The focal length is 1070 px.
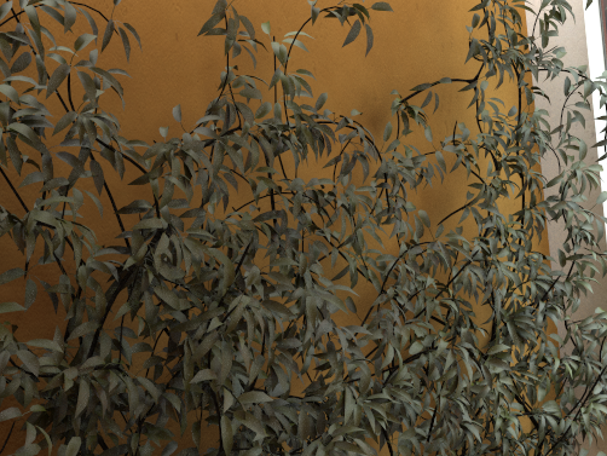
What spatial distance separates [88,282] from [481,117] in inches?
66.4

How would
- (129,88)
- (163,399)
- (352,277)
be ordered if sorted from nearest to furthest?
(163,399) < (129,88) < (352,277)

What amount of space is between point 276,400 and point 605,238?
1788mm

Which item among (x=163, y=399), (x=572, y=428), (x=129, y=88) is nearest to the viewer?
(x=163, y=399)

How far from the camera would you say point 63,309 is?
256 centimetres

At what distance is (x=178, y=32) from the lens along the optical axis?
2868mm

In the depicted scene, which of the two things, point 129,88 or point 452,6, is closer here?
point 129,88

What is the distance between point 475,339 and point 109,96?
1.37 meters

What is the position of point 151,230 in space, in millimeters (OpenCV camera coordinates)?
(-323, 6, 2363)

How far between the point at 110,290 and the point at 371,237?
111 cm

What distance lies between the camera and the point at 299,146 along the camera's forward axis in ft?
9.14

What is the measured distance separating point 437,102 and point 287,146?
0.86 m

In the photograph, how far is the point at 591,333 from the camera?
3.64 m

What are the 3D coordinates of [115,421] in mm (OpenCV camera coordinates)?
(-421, 437, 2467)

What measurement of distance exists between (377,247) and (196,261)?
1.00 meters

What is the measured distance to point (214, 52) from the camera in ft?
9.66

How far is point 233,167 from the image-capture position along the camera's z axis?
108 inches

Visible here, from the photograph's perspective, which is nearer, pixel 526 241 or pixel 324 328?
pixel 324 328

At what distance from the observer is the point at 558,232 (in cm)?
398

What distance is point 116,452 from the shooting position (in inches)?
94.3

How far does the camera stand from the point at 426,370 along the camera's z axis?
10.6ft

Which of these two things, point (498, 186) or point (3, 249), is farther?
point (498, 186)

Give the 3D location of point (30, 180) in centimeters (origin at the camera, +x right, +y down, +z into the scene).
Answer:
(-55, -9, 225)
